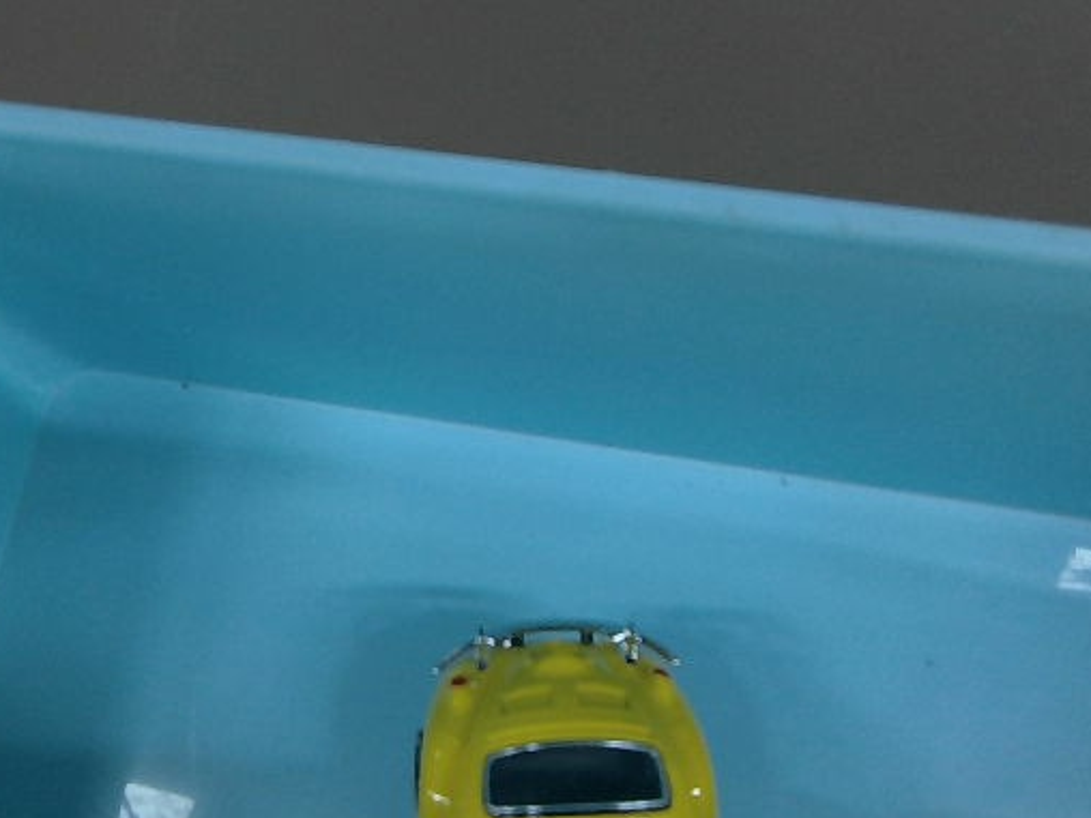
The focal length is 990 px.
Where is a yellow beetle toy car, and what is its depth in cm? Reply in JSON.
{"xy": [565, 778], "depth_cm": 14.6}
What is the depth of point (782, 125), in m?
0.234
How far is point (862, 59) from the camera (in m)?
0.237
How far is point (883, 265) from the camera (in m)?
0.133
